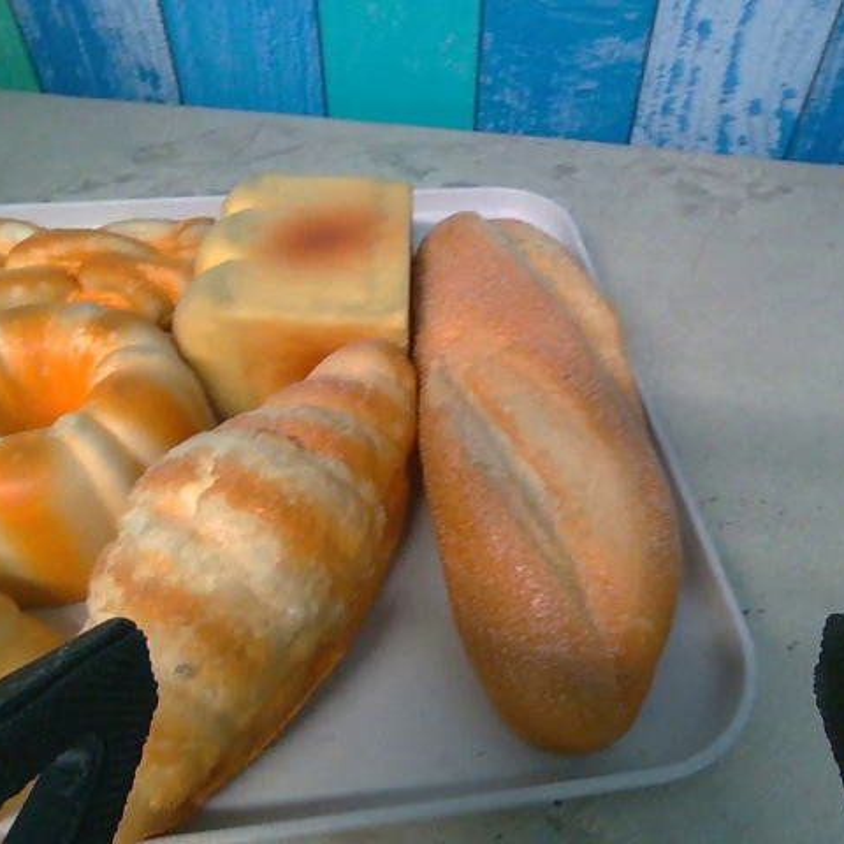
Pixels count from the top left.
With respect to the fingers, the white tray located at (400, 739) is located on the left.
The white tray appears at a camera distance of 172 mm.
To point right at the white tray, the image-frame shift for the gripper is down.
